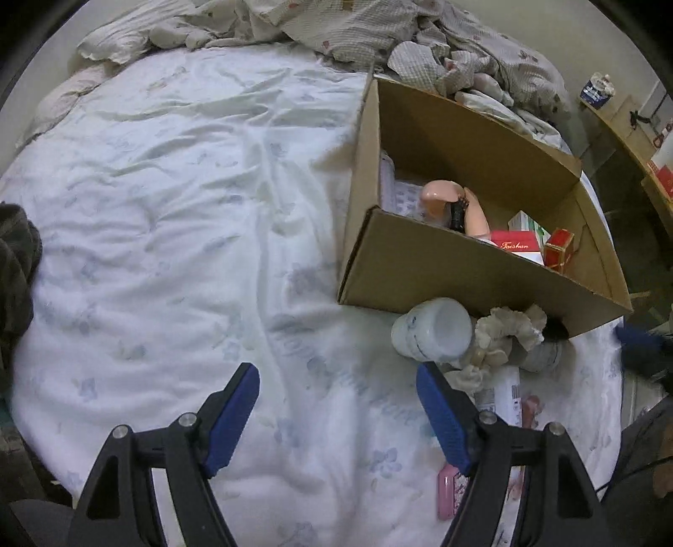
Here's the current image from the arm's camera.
Taking depth into account, point column 502, row 393 and point column 395, row 276 are 11.7 centimeters apart.
The distance separating point column 237, row 431 and point column 307, row 270 is roughly 12.5 centimeters.
By my estimate, point column 183, row 432 is 6.0 centimeters from the camera.
Measured from the camera, the closer of point column 307, row 270 and point column 237, row 431 is point column 237, row 431.
Point column 333, row 388 appears at a camera distance of 15.5 centimeters.
Point column 502, row 393 is at a depth of 14.7 centimeters.
From the viewpoint of this photo, point column 336, row 292 is 18.1 centimeters away.
Along the camera's viewing axis, point column 395, row 276 is 13.9 centimeters out.
